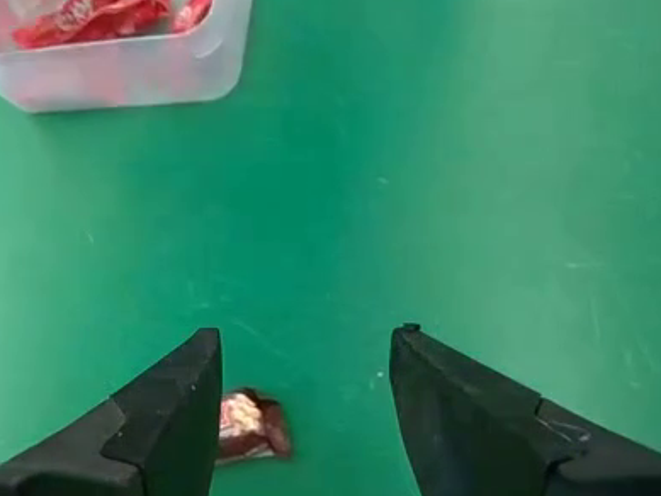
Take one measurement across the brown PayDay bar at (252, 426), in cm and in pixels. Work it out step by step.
Physical size ≈ 3.0 cm
Edges: (249, 389), (255, 457)
Size in the image = √((255 − 249)² + (457 − 389)²) = 68 px
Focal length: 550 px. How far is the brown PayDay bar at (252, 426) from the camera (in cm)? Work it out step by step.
Depth = focal length × physical size ÷ size in the image = 550 × 3.0 ÷ 68 = 24.3 cm
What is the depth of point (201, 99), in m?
0.341
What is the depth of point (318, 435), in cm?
25.0
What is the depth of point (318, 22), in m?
0.340
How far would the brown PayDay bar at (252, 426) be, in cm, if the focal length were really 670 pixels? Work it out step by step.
Depth = focal length × physical size ÷ size in the image = 670 × 3.0 ÷ 68 = 29.6 cm
